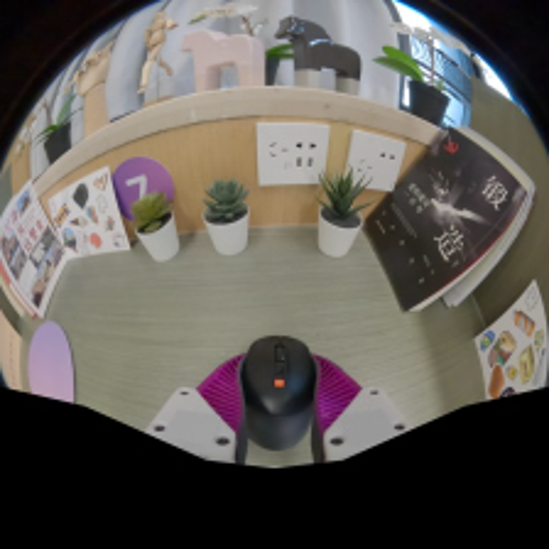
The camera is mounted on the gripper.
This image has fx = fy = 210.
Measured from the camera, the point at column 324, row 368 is 12.8 centimetres away.
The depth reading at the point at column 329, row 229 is 25.9 centimetres.
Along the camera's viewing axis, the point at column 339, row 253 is 28.8 centimetres out.
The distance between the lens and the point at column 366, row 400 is 8.6 centimetres.
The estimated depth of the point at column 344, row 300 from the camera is 24.9 centimetres.
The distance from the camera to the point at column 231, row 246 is 28.0 centimetres.
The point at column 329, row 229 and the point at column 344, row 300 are 9.0 centimetres apart.
